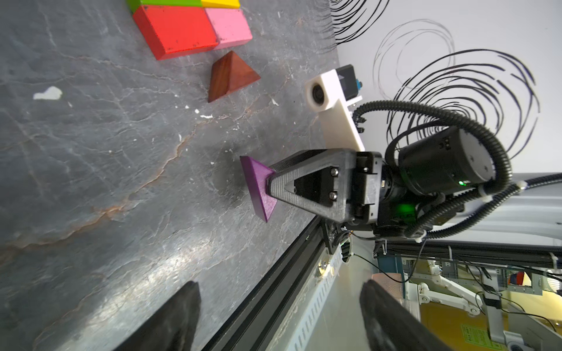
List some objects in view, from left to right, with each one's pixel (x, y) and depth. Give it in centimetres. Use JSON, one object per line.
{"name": "red block", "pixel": [169, 32], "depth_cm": 14.8}
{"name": "brown wooden triangular block", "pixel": [230, 74], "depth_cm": 17.5}
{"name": "pink block", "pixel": [230, 26], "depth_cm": 20.2}

